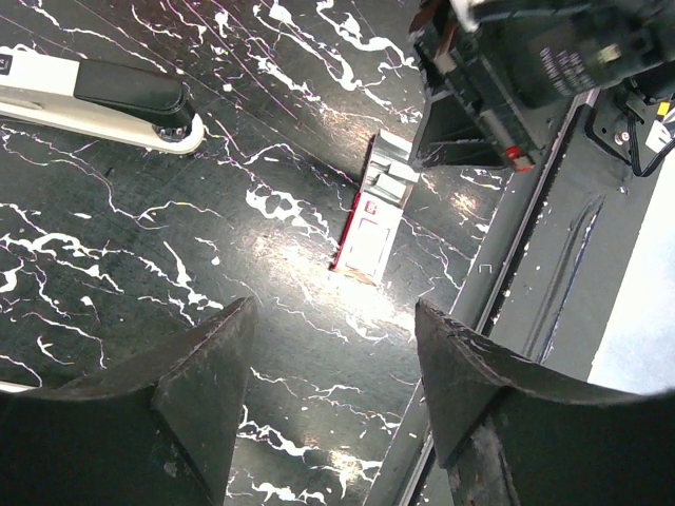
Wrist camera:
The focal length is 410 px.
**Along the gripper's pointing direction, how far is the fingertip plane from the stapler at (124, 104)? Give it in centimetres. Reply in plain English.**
The forward offset of the stapler at (124, 104) from the gripper's fingertips along the gripper's pointing direction is 14.6cm.

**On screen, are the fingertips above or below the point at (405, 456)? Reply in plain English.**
In the frame, the fingertips are above the point at (405, 456).

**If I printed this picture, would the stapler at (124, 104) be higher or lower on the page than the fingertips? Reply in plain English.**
In the picture, the stapler at (124, 104) appears higher than the fingertips.

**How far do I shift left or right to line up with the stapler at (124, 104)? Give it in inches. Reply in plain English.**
For the fingers to line up with the stapler at (124, 104), the hand should shift 5.0in left.

